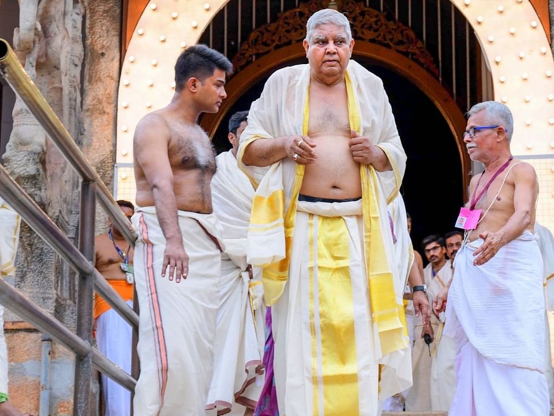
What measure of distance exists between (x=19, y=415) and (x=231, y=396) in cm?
137

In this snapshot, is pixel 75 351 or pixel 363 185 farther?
pixel 363 185

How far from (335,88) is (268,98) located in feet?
1.13

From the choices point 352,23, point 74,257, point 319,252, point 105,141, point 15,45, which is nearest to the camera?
point 74,257

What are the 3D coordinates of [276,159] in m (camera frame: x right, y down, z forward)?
(0.00, -0.23, 4.94)

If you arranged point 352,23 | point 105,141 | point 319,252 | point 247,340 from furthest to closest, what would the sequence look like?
1. point 352,23
2. point 105,141
3. point 247,340
4. point 319,252

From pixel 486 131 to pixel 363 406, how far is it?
2.12 m

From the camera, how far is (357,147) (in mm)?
4857

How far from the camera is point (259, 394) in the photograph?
6.13 m

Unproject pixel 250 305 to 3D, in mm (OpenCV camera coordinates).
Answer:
(-163, 590, 6306)

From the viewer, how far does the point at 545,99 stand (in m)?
9.13

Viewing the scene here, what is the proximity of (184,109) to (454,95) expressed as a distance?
6069mm

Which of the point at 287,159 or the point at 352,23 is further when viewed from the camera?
the point at 352,23

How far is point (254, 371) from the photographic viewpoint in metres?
6.28

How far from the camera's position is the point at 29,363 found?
24.3 ft

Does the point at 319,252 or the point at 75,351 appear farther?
the point at 319,252

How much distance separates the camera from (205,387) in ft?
16.3

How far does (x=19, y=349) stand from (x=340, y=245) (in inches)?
134

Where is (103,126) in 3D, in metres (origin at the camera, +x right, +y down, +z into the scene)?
(-1.56, -0.73, 9.35)

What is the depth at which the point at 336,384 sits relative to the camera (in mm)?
4673

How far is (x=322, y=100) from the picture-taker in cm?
507

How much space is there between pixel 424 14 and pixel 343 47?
6465mm

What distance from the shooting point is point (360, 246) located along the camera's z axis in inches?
192
